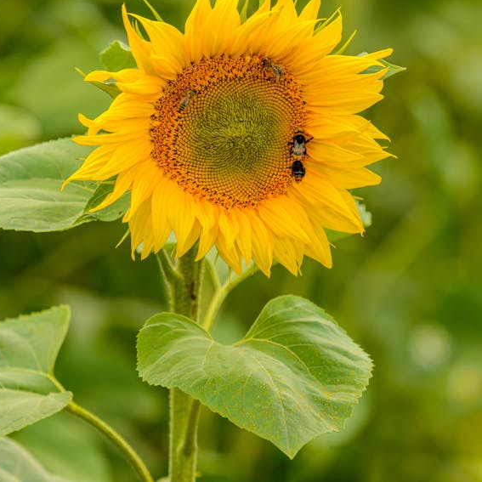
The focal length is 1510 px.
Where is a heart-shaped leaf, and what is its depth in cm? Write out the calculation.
Position in the image: (263, 371)
Endpoints: (138, 352), (365, 386)
Apparent size = sqrt((365 - 138)^2 + (386 - 352)^2) = 230 px
Actual size: about 13.8 cm
Distance from the camera = focal length * actual size / apparent size = 1510 * 13.8 / 230 = 90.6 cm
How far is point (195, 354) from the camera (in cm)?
91.0
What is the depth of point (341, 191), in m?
0.96
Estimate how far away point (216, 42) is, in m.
0.94
